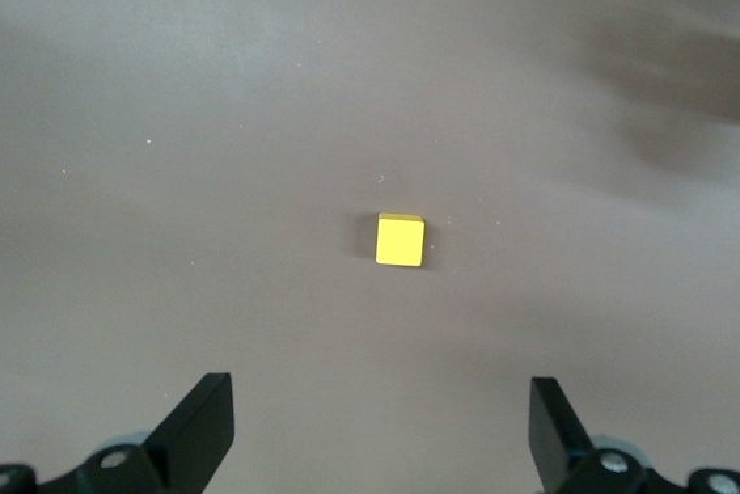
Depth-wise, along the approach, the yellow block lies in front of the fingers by 38.6 centimeters.
